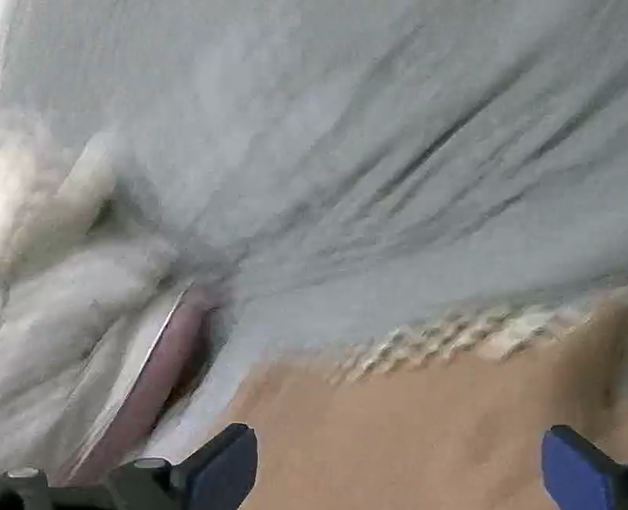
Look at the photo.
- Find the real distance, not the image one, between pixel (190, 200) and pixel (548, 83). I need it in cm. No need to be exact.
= 43
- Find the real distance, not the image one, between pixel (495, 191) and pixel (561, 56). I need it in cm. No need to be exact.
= 10
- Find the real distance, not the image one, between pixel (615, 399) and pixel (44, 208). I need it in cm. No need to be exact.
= 61
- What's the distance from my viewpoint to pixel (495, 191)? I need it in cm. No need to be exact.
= 36
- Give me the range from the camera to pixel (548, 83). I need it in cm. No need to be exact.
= 30
